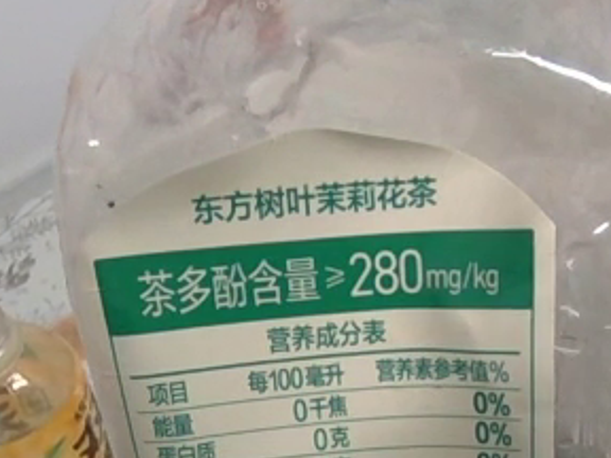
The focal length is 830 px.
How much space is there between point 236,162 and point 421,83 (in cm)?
1.8

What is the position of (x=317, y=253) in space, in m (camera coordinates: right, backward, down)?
(0.001, -0.076, 0.002)

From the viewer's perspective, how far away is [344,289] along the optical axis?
0.076m

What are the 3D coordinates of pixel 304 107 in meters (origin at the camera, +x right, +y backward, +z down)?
(0.000, -0.075, -0.010)

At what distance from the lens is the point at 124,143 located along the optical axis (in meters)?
0.078

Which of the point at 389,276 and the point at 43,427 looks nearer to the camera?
the point at 389,276

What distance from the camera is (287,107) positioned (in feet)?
0.246

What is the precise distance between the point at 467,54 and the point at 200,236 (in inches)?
1.13

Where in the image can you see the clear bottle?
(353,242)

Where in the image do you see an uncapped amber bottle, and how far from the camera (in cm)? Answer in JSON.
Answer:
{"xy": [13, 423], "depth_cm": 31.3}

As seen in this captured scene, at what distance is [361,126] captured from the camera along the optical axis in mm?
74

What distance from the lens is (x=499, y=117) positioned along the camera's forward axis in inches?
2.92

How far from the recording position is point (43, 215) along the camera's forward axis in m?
0.633

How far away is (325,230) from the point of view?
7.5cm

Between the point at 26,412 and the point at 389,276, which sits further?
the point at 26,412

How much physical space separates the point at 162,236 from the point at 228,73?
0.016 m

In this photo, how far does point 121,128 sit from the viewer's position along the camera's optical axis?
0.258 feet

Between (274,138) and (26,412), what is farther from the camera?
(26,412)
